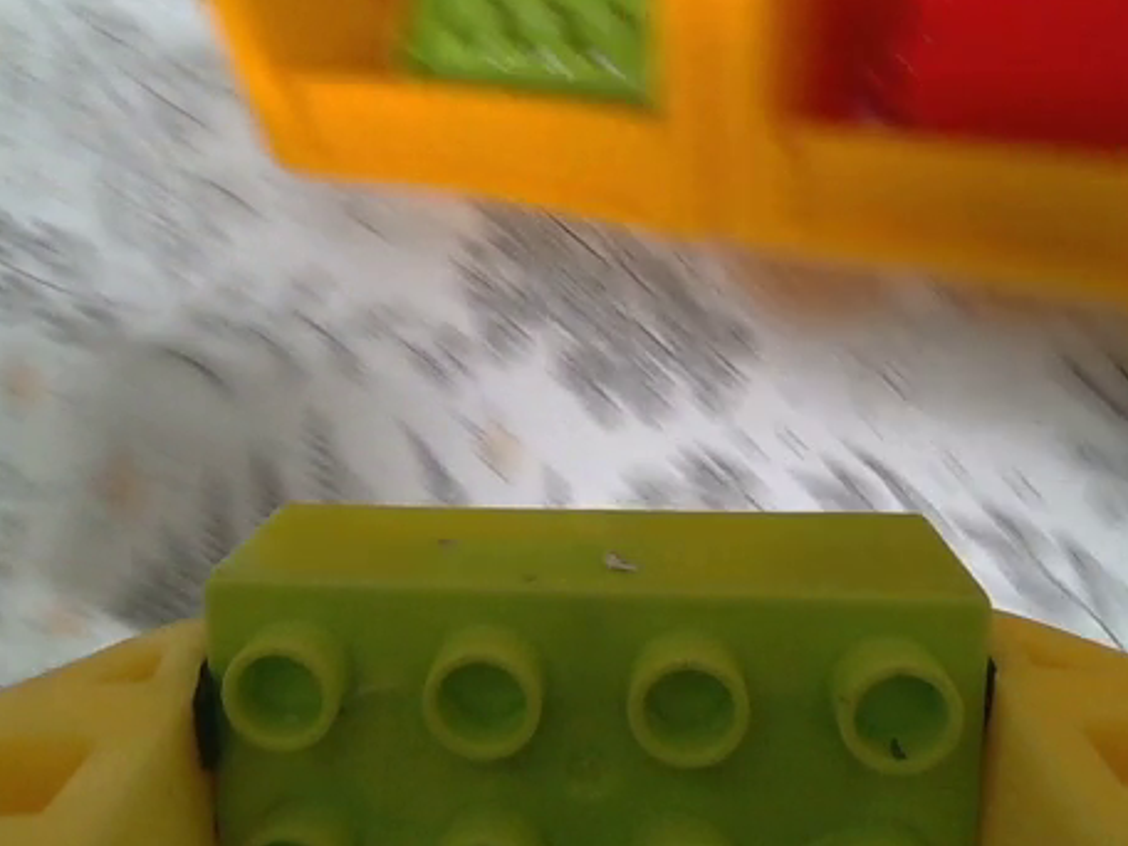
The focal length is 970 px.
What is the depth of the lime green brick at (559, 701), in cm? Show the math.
Actual size ≈ 5.8 cm
Endpoints: (223, 701), (983, 701)
Apparent size = 983 - 223 = 760 px
Depth = focal length * actual size / apparent size = 970 * 5.8 / 760 = 7.4 cm
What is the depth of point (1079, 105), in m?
0.159
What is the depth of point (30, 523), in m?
0.298
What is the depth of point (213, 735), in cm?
6.9
